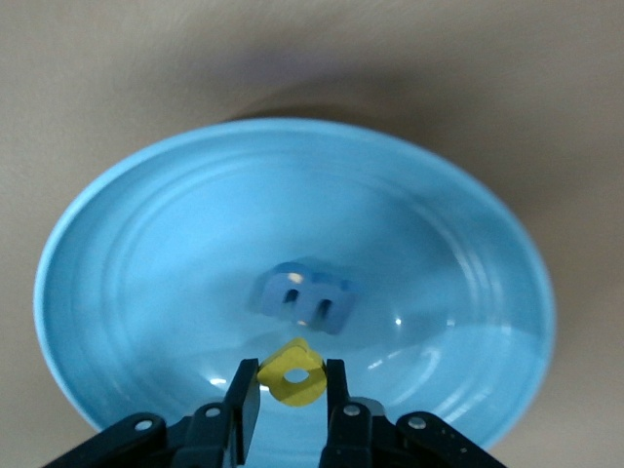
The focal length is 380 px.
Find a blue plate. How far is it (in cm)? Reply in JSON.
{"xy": [127, 253], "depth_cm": 13.7}
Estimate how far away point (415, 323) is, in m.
0.16
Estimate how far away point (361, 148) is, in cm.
11.0
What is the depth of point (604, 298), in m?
0.16
